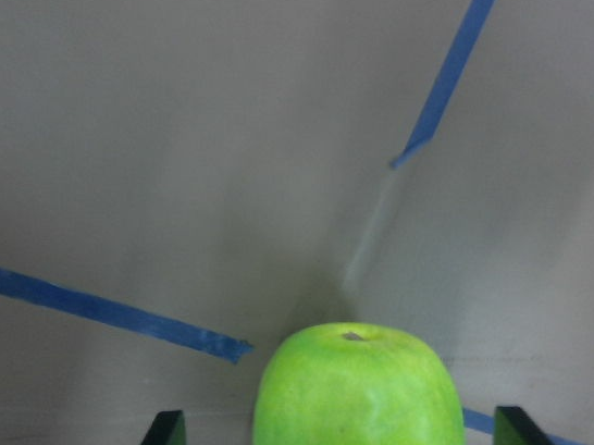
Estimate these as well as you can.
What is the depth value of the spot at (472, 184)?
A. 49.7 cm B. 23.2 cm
B. 23.2 cm
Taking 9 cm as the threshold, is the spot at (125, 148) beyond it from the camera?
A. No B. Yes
B. Yes
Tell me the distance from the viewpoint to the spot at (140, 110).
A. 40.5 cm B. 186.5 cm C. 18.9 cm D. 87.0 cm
C. 18.9 cm
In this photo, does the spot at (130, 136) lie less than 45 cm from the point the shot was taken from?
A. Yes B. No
A. Yes
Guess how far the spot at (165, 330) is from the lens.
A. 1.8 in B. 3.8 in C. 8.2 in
C. 8.2 in
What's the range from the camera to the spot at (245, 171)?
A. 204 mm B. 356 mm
A. 204 mm
